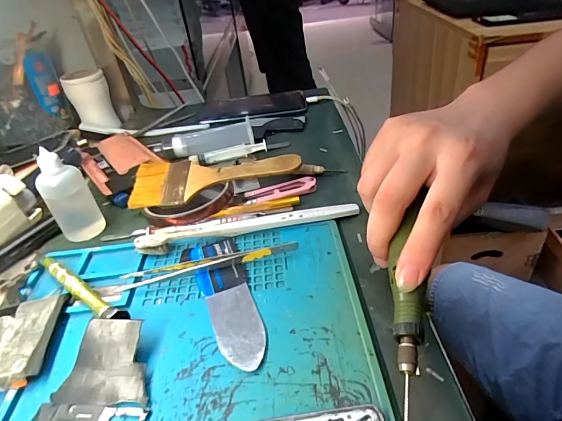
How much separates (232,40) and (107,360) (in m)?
1.930

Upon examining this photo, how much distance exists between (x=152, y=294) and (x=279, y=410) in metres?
0.129

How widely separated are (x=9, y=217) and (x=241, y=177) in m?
0.205

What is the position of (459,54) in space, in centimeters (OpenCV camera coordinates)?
(35.0, -30.6, 72.8)

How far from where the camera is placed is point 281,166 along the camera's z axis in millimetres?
357

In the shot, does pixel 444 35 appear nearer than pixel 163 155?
No

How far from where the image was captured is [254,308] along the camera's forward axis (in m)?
0.251

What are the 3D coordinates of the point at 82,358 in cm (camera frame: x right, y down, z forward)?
(-11.9, 8.9, 22.9)

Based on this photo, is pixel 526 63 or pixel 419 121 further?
pixel 526 63

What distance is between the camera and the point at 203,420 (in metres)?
0.197

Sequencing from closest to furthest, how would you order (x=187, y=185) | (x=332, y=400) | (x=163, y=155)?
(x=332, y=400) < (x=187, y=185) < (x=163, y=155)

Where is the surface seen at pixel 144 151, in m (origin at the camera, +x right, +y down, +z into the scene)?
(-0.158, -0.068, 0.439)

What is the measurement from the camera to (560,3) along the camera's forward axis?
0.846 m

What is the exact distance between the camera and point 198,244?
1.028 ft

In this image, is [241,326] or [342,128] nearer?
[241,326]

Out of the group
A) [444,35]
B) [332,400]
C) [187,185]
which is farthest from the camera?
[444,35]

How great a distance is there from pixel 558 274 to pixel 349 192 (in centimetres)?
104.2

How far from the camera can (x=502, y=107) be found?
26.7 cm

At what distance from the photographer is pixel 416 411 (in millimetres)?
187

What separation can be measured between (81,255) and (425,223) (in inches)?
10.63

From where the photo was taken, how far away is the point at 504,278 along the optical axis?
0.577 m

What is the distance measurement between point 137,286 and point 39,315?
6.4cm

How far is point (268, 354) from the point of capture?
0.731ft
